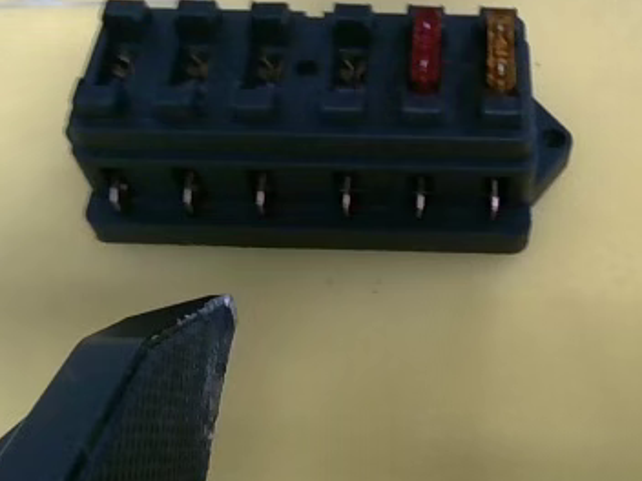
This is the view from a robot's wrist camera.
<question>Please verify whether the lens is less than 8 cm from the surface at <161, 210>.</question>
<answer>no</answer>
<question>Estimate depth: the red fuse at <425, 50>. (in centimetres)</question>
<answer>14 cm</answer>
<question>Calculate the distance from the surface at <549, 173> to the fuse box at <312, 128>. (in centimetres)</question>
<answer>5 cm</answer>
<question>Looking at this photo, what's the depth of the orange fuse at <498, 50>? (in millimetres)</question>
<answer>136 mm</answer>
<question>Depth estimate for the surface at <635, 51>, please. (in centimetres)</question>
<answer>18 cm</answer>
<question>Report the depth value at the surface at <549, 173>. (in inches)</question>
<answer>6 in</answer>
